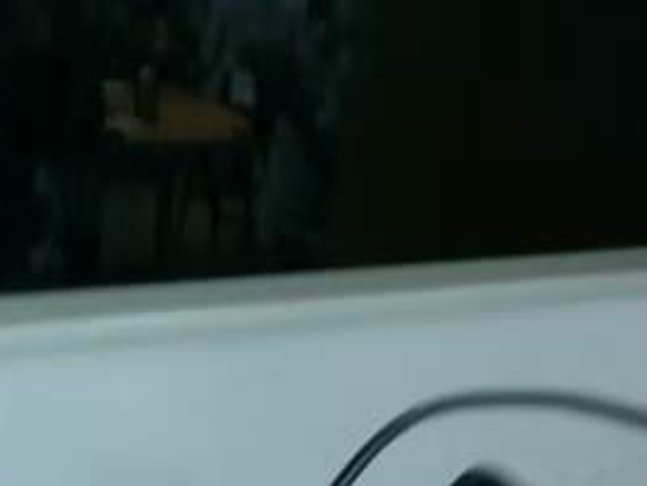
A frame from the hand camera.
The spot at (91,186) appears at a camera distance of 23.4 inches.
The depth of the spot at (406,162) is 29.7 inches.
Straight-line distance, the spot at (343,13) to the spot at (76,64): 8.9 inches.
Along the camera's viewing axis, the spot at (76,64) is 22.2 inches out.
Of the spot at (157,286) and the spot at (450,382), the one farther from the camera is the spot at (450,382).
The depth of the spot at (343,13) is 26.3 inches.
